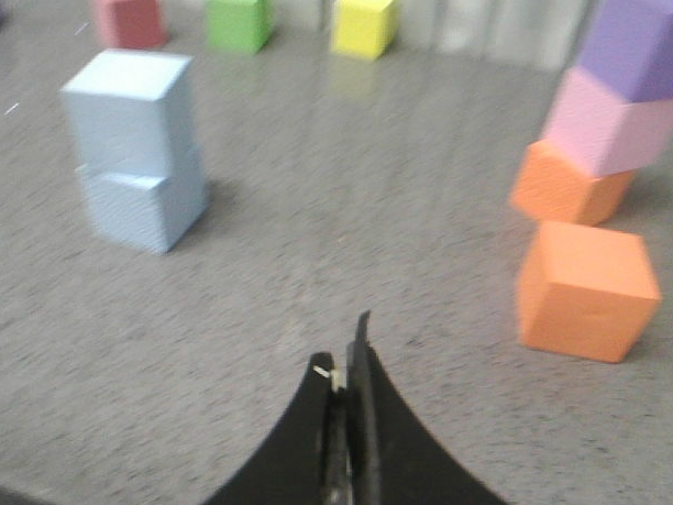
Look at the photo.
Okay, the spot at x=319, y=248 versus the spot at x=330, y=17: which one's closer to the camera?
spot at x=319, y=248
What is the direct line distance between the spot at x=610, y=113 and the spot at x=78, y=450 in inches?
15.4
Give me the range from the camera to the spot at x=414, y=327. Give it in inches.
14.4
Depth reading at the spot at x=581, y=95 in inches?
15.7
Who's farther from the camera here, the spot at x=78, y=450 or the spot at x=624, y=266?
spot at x=624, y=266
